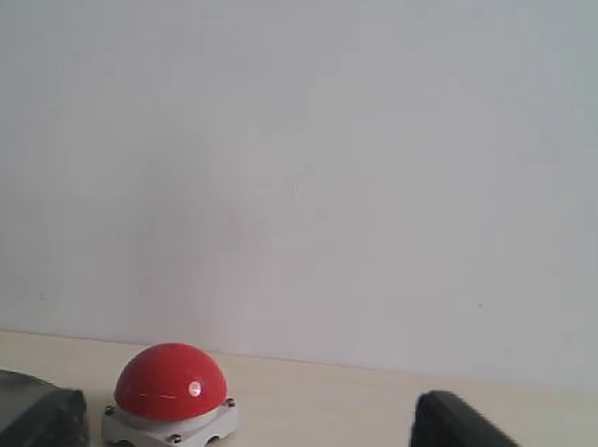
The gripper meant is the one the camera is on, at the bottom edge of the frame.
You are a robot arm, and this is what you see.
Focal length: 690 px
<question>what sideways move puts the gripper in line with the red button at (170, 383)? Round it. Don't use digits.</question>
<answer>left by six centimetres</answer>
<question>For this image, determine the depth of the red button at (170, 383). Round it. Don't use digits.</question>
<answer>fifty-three centimetres</answer>
